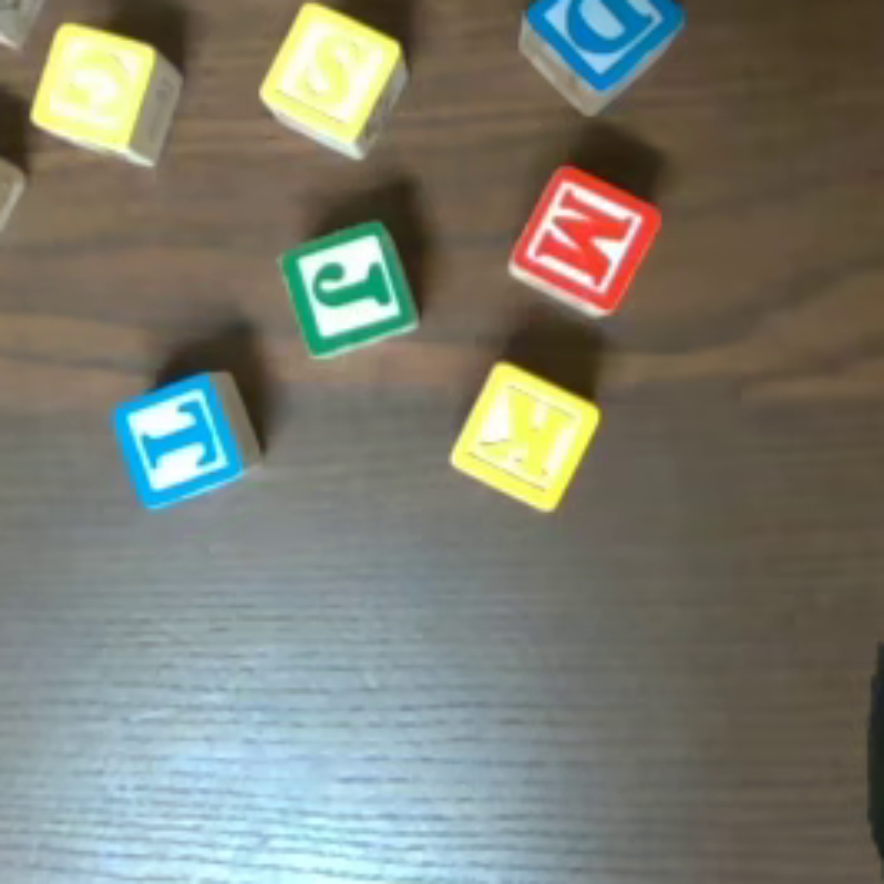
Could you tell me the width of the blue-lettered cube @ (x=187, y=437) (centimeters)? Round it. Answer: 3 cm
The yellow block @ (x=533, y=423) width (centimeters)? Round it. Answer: 3 cm
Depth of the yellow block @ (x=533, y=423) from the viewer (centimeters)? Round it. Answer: 28 cm
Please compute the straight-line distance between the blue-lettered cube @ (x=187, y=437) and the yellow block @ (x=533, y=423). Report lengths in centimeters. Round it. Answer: 9 cm
